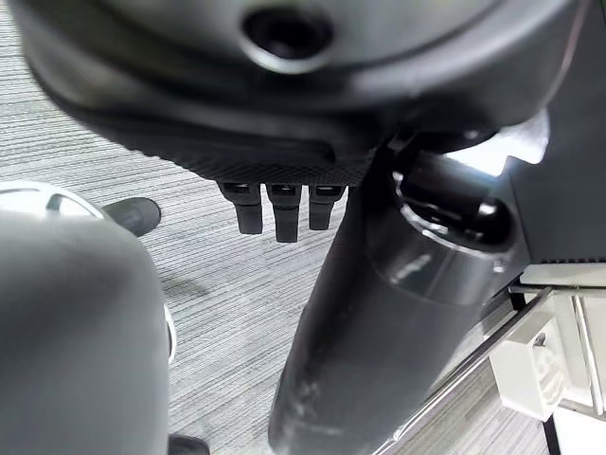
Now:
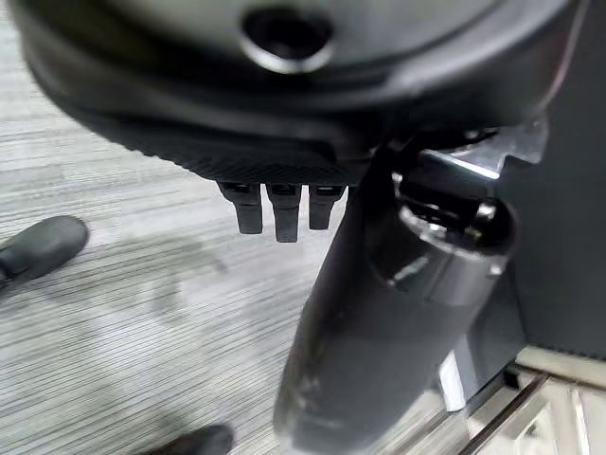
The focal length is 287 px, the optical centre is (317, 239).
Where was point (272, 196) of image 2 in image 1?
on the gripper
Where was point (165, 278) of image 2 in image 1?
hidden
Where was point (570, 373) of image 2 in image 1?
[571, 282]
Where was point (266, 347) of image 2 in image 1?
[314, 257]
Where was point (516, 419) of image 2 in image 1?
[525, 330]
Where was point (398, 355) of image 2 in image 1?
on the gripper
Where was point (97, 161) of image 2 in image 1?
hidden
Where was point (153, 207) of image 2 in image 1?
hidden
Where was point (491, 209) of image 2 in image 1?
on the gripper
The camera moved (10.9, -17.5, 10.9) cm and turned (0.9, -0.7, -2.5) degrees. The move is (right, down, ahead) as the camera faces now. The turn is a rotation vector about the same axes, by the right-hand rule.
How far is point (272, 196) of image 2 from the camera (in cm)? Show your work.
In image 1: it moves with the camera, so can't triangulate
Depth by eye ≈ 14.6 cm
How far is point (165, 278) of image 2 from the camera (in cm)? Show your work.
In image 1: hidden, so can't triangulate
Depth by eye ≈ 53.1 cm
